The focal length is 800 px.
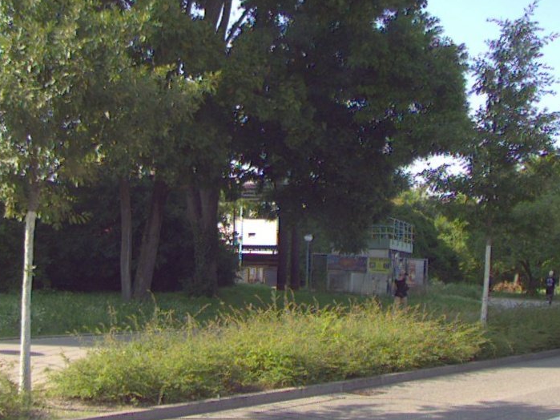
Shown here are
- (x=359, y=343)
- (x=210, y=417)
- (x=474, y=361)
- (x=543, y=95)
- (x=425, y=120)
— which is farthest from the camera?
(x=425, y=120)

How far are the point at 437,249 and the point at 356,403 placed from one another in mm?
51482

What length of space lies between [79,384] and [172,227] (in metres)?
22.7

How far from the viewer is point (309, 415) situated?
29.7 ft

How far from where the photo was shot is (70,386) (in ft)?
29.3

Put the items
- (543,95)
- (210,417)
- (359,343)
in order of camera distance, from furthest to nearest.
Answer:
(543,95) > (359,343) > (210,417)

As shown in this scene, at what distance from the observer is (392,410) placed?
948 cm

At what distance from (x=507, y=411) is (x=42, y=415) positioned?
18.1 ft

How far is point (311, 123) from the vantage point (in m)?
20.1

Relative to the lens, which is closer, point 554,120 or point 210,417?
point 210,417

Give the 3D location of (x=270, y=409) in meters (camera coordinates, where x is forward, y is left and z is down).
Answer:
(9.39, 0.12, 2.28)

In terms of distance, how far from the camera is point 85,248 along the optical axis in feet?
103

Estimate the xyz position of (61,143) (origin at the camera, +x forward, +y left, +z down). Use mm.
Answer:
(8412, 2353, -694)

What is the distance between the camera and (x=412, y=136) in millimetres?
22411

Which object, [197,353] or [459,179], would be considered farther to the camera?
[459,179]

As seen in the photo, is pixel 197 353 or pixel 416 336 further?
pixel 416 336

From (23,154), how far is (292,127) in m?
11.6

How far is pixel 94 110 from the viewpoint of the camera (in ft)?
29.7

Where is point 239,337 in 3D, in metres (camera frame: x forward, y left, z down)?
(11.62, 0.59, 1.79)

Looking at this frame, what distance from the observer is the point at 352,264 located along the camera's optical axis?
33.4 meters

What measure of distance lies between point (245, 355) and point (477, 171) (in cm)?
746

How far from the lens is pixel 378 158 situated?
2609 centimetres

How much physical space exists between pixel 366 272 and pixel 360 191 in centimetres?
1251
